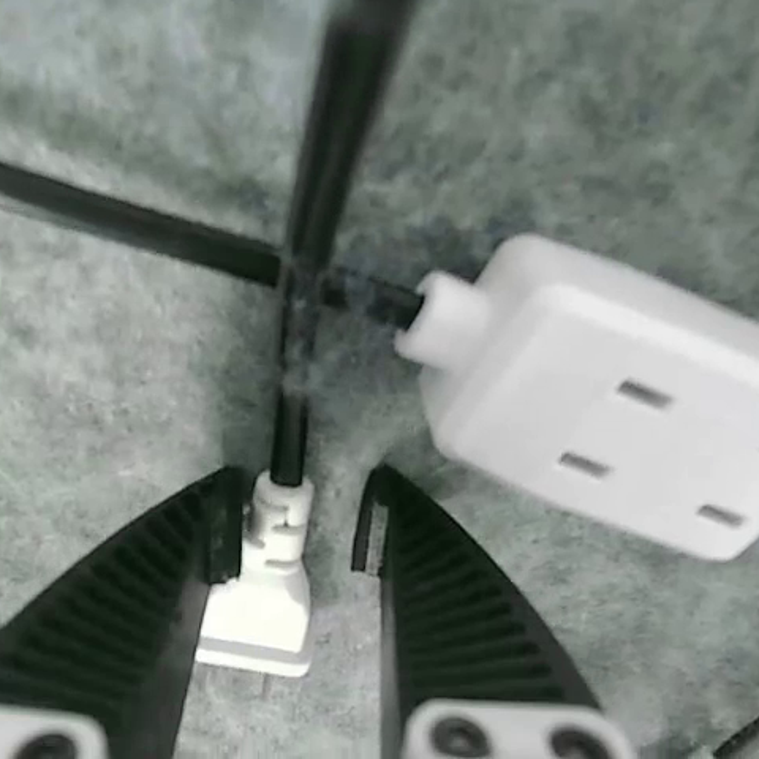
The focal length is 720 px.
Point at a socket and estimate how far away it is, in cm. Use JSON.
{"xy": [615, 427], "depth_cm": 9.2}
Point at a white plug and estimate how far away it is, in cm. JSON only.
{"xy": [260, 609], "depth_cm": 13.1}
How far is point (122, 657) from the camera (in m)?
0.087
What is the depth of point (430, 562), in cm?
10.2
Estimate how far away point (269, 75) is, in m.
0.089
